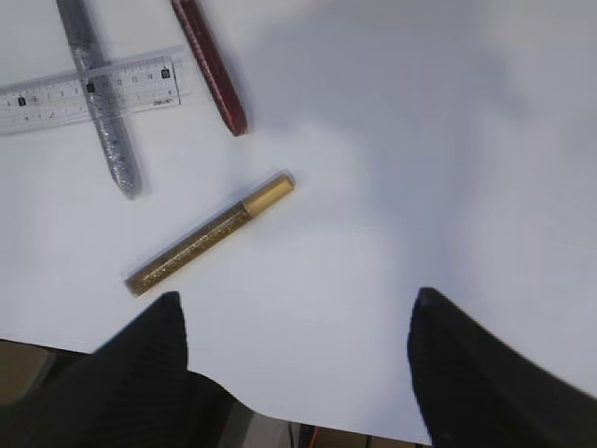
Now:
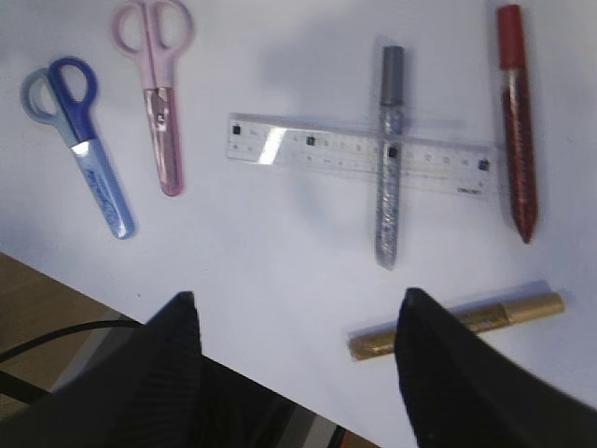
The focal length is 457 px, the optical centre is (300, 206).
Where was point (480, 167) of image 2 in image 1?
[163, 76]
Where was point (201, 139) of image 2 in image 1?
out of view
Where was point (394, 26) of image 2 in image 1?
out of view
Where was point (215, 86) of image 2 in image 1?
out of view
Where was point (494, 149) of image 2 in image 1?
[187, 60]
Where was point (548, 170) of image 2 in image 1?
[238, 65]
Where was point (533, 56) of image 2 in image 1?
out of view
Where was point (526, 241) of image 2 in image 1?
[237, 134]
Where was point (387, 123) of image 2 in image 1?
[81, 62]
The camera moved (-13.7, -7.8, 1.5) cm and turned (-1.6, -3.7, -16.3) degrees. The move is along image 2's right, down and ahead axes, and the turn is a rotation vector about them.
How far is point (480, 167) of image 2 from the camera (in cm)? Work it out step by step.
Match in image 1: (163, 76)
Lens distortion: small
Without the rotation = (163, 76) rotated by (1.6, 3.7, 16.3) degrees = (236, 35)
Disparity in x = 236 − 480 = -244 px
Pixels from centre = 236 − 300 = -64 px
Depth = (focal length × move right − pixels from centre × move ahead) / disparity = (457 × (-13.7) − (-64) × 1.5) / (-244) = (-6260.9 − (-96)) / (-244) = -6164.9 / (-244) = 25.3 cm
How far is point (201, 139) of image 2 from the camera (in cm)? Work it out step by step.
Match in image 1: out of view, so can't triangulate
Depth ≈ 30.1 cm
